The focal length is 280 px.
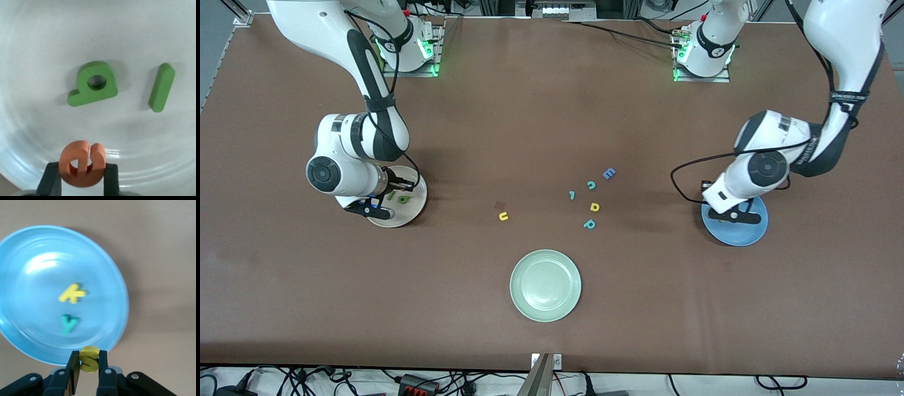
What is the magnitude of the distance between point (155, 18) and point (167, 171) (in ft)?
0.38

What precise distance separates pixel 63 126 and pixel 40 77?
39 millimetres

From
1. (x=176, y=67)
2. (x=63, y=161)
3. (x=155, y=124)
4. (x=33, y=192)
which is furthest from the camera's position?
(x=155, y=124)

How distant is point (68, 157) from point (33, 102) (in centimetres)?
5.2

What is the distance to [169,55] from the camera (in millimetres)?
175

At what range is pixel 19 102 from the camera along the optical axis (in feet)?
0.60

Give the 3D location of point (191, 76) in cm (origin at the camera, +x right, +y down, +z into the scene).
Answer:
(6.2, -1.4, 18.2)

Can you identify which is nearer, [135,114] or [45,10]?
[45,10]

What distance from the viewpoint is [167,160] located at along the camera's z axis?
0.692 feet

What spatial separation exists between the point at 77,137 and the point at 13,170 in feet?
0.16

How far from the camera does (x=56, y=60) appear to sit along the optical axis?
17.3cm

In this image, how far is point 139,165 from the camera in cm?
21.4

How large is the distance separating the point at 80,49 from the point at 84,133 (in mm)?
62

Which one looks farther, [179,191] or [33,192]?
[179,191]

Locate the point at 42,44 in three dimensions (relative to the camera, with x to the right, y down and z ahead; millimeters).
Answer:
(-33, -32, 167)

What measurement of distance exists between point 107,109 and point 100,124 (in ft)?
0.04

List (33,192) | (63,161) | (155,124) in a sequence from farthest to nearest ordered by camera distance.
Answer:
(155,124)
(63,161)
(33,192)

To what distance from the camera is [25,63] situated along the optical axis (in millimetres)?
171

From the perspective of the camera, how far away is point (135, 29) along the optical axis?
0.17m

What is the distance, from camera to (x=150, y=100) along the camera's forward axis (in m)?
0.19

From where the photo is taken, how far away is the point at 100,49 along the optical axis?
171 mm

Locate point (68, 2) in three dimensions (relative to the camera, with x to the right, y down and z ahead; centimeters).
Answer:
(-1.7, -5.4, 15.6)

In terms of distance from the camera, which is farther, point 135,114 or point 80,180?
point 135,114
